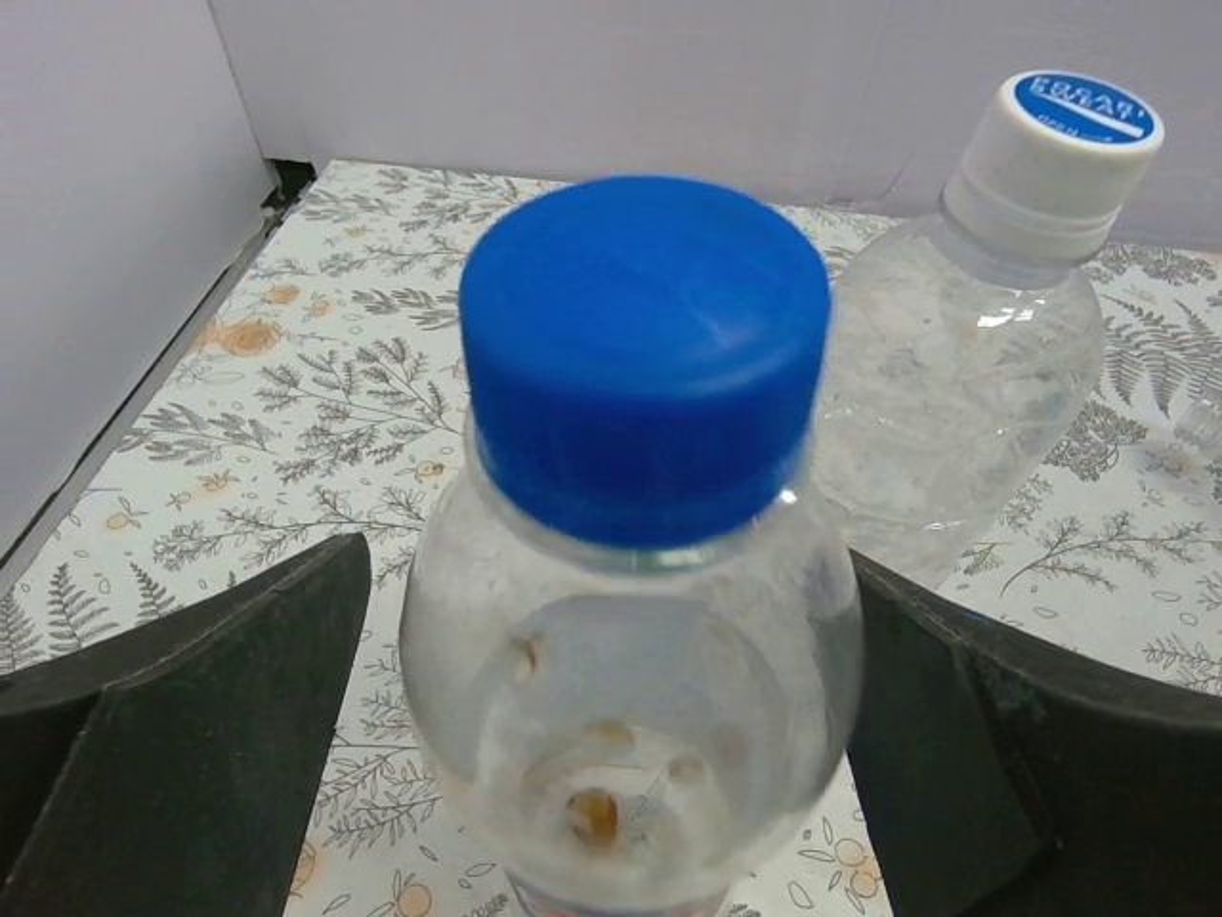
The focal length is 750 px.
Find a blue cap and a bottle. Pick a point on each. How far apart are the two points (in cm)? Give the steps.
Blue cap: at (642, 316), depth ≈ 6.8 cm
Bottle: at (965, 348), depth ≈ 15.5 cm
Difference in the image plane ≈ 7.3 cm
Depth difference = 15.5 - 6.8 = 8.7 cm
Straight-line distance = √(difference in the image plane² + depth difference²) = √(7.3² + 8.7²) = 11.4 cm
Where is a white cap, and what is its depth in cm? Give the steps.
Pixel: (1062, 148)
Edge pixels: (1008, 250), (1099, 80)
Size in the image = √((1099 - 1008)² + (250 - 80)²) = 193 px
Physical size ≈ 3.4 cm
Depth = focal length × physical size / size in the image = 750 × 3.4 / 193 = 13.2 cm
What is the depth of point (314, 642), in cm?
12.2
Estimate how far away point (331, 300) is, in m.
0.424
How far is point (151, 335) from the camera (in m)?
0.442
